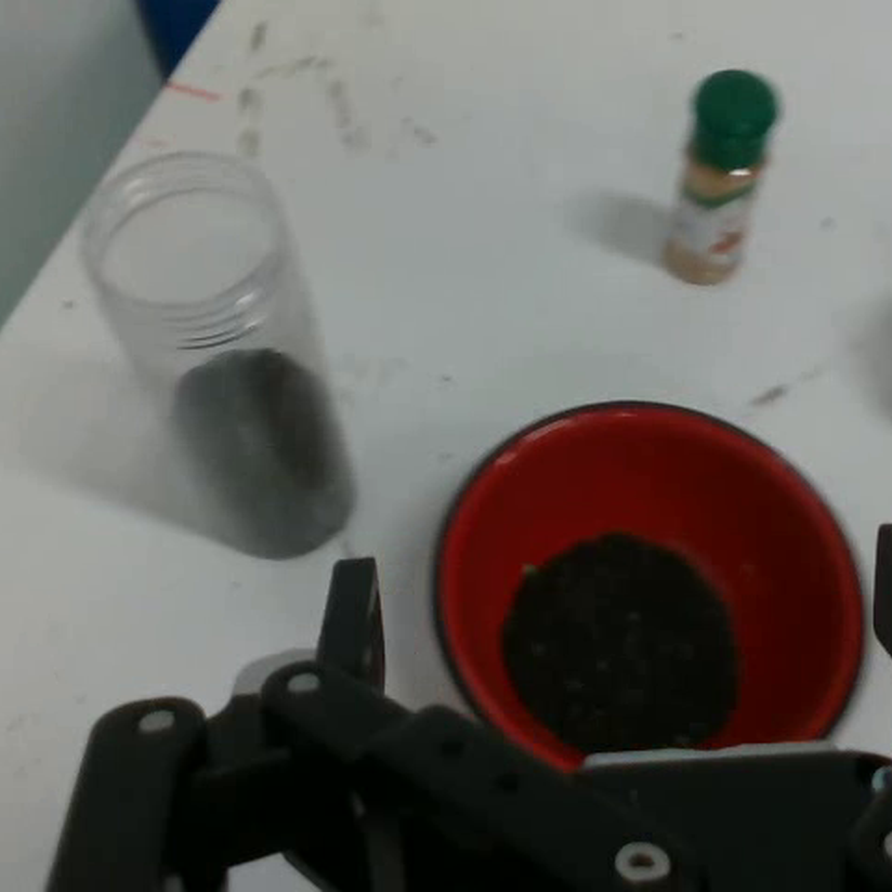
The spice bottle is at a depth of 18.7 inches.
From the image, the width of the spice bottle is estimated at 1.2 inches.
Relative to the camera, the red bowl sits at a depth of 17.9 inches.
